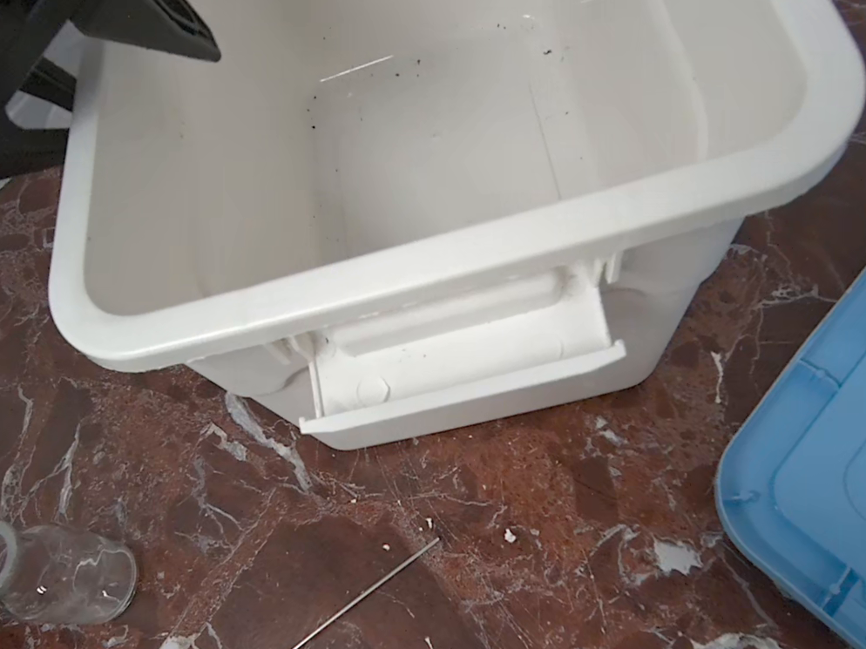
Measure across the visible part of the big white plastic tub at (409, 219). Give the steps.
True size: about 23.8 cm
Edge pixels: (66, 165), (830, 165)
Size in pixels = 830 - 66 = 764 px
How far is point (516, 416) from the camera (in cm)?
32.0
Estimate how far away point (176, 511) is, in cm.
34.6
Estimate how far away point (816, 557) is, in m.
0.261
